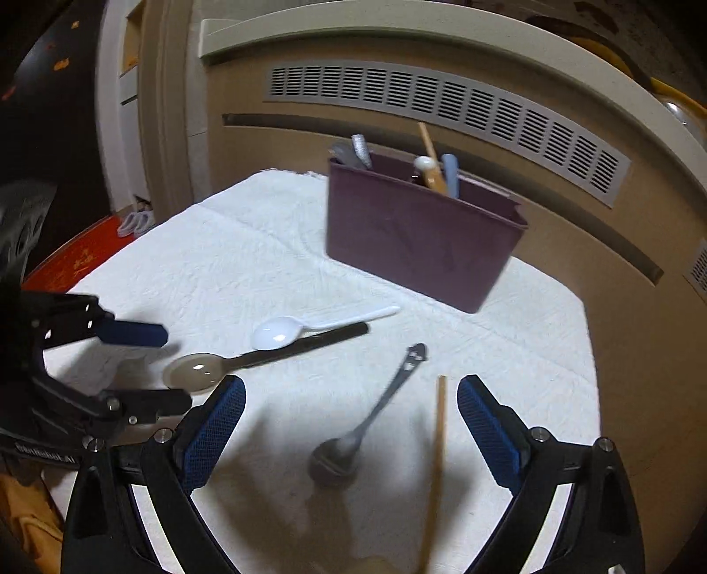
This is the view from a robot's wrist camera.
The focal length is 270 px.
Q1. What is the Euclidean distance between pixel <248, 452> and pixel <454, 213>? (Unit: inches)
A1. Around 9.1 in.

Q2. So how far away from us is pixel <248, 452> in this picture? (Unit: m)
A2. Around 0.143 m.

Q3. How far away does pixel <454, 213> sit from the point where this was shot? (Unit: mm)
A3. 202 mm.

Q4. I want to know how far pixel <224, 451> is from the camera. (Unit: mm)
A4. Somewhere near 139 mm.

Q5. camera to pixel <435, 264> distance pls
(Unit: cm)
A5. That's 24.0 cm.

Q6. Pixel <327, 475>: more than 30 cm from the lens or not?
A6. no

